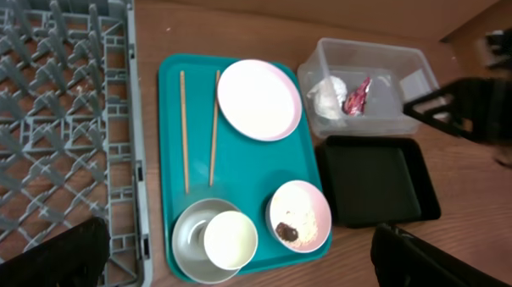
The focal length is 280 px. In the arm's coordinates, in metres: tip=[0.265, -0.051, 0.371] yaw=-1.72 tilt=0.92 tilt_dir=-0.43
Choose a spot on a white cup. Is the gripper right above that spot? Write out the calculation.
White cup: pixel (228, 235)
Going straight down, the gripper lands at: (155, 248)
Gap right in the picture ≈ 0.088 m
Gap up in the picture ≈ 0.017 m
Picture right, in the arm's axes = (cos(yaw), sin(yaw)) = (cos(-1.72), sin(-1.72)) = (-0.149, -0.989)
Picture up, in the arm's axes = (-sin(yaw), cos(yaw)) = (0.989, -0.149)
Move = gap right × picture right + gap up × picture up = 0.088 × (-0.149, -0.989) + 0.017 × (0.989, -0.149) = (0.004, -0.090) m
New position = tip + move = (0.265, -0.051) + (0.004, -0.090) = (0.269, -0.141) m
Length of the move = √(0.004² + (-0.090)²) = 0.090 m
Lined up (within 0.02 m)? 0.090 ≥ 0.02, so no
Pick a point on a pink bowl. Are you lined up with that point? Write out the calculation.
Pink bowl: pixel (286, 194)
Going straight down, the gripper lands at: (155, 248)
Gap right in the picture ≈ 0.222 m
Gap up in the picture ≈ 0.097 m
Picture right, in the arm's axes = (cos(yaw), sin(yaw)) = (cos(-1.72), sin(-1.72)) = (-0.149, -0.989)
Picture up, in the arm's axes = (-sin(yaw), cos(yaw)) = (0.989, -0.149)
Move = gap right × picture right + gap up × picture up = 0.222 × (-0.149, -0.989) + 0.097 × (0.989, -0.149) = (0.063, -0.234) m
New position = tip + move = (0.265, -0.051) + (0.063, -0.234) = (0.328, -0.285) m
Length of the move = √(0.063² + (-0.234)²) = 0.242 m
Lined up (within 0.02 m)? 0.242 ≥ 0.02, so no
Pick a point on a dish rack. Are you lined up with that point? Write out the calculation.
Dish rack: pixel (57, 151)
Going straight down, the gripper lands at: (155, 248)
Gap right in the picture ≈ -0.162 m
Gap up in the picture ≈ 0.133 m
Picture right, in the arm's axes = (cos(yaw), sin(yaw)) = (cos(-1.72), sin(-1.72)) = (-0.149, -0.989)
Picture up, in the arm's axes = (-sin(yaw), cos(yaw)) = (0.989, -0.149)
Move = gap right × picture right + gap up × picture up = -0.162 × (-0.149, -0.989) + 0.133 × (0.989, -0.149) = (0.156, 0.140) m
New position = tip + move = (0.265, -0.051) + (0.156, 0.140) = (0.421, 0.089) m
Length of the move = √(0.156² + 0.140²) = 0.210 m
Lined up (within 0.02 m)? 0.210 ≥ 0.02, so no
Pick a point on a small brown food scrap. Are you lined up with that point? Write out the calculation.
Small brown food scrap: pixel (286, 232)
Going straight down, the gripper lands at: (155, 248)
Gap right in the picture ≈ 0.214 m
Gap up in the picture ≈ 0.029 m
Picture right, in the arm's axes = (cos(yaw), sin(yaw)) = (cos(-1.72), sin(-1.72)) = (-0.149, -0.989)
Picture up, in the arm's axes = (-sin(yaw), cos(yaw)) = (0.989, -0.149)
Move = gap right × picture right + gap up × picture up = 0.214 × (-0.149, -0.989) + 0.029 × (0.989, -0.149) = (-0.003, -0.216) m
New position = tip + move = (0.265, -0.051) + (-0.003, -0.216) = (0.262, -0.267) m
Length of the move = √((-0.003)² + (-0.216)²) = 0.216 m
Lined up (within 0.02 m)? 0.216 ≥ 0.02, so no
